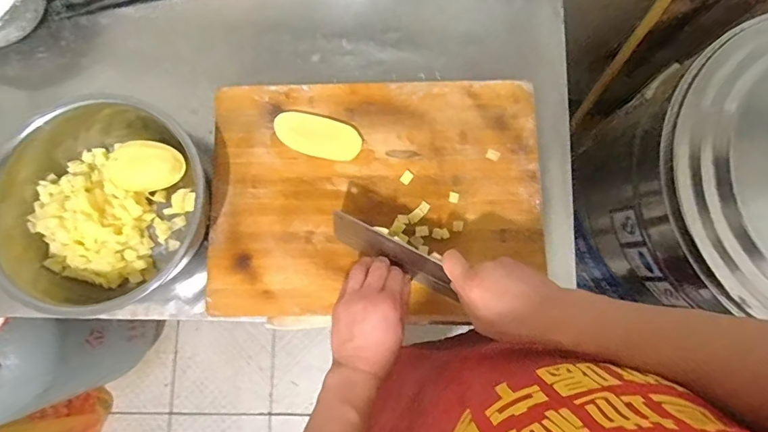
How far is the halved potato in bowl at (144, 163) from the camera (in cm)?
57.6
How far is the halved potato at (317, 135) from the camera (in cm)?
57.3
